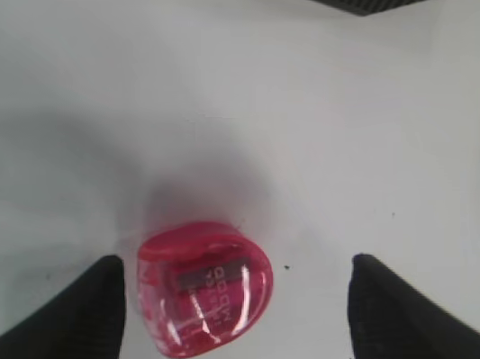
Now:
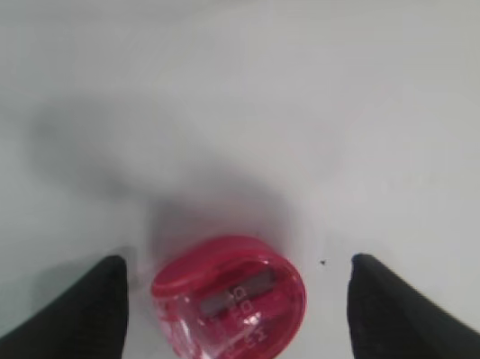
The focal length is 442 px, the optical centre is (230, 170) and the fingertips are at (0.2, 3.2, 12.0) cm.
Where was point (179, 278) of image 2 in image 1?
[163, 248]
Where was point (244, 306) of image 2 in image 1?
[220, 285]
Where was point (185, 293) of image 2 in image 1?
[166, 262]
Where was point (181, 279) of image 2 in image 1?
[165, 249]
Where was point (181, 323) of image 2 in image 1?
[157, 289]
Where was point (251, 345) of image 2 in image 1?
[217, 322]
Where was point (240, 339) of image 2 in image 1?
[209, 316]
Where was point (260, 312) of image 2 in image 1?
[229, 295]
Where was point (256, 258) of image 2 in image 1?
[237, 244]
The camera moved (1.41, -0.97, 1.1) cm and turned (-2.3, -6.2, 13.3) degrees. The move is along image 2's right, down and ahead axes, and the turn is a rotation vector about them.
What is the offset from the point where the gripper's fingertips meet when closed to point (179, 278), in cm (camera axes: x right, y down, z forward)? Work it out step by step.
Same point in image 1: (163, 248)
Lens distortion: small
With the camera's turn undone = (163, 248) rotated by (2.3, 6.2, -13.3) degrees = (229, 237)
Shift in x = 229 − 179 = 50 px
Pixels from centre = 229 − 230 = -1 px
Depth = (focal length × move right − pixels from centre × move ahead) / shift = (442 × 1.41 − (-1) × 1.1) / 50 = (623.22 − (-1.1)) / 50 = 624.32 / 50 = 12.5 cm
Right of the camera = (x − centre x) × depth / focal length = (179 − 230) × 12.5 / 442 = -1.4 cm
Down from the camera = (y − centre y) × depth / focal length = (278 − 170) × 12.5 / 442 = 3.1 cm
Offset = (right, down, depth) − fingertips = (-1.4, 3.1, 12.5) − (0.2, 3.2, 12.0) = (-1.6, -0.1, 0.5) cm
Would the fingertips close on that exact spot? yes
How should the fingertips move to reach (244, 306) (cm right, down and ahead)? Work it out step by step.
Same point in image 1: (220, 285)
Lens distortion: small
With the camera's turn undone = (220, 285) rotated by (2.3, 6.2, -13.3) degrees = (292, 261)
Shift in x = 292 − 244 = 48 px
Pixels from centre = 292 − 230 = 62 px
Depth = (focal length × move right − pixels from centre × move ahead) / shift = (442 × 1.41 − 62 × 1.1) / 48 = (623.22 − 68.2) / 48 = 555.02 / 48 = 11.6 cm
Right of the camera = (x − centre x) × depth / focal length = (244 − 230) × 11.6 / 442 = 0.4 cm
Down from the camera = (y − centre y) × depth / focal length = (306 − 170) × 11.6 / 442 = 3.6 cm
Offset = (right, down, depth) − fingertips = (0.4, 3.6, 11.6) − (0.2, 3.2, 12.0) = (0.2, 0.4, -0.4) cm
Would the fingertips close on that exact spot? yes
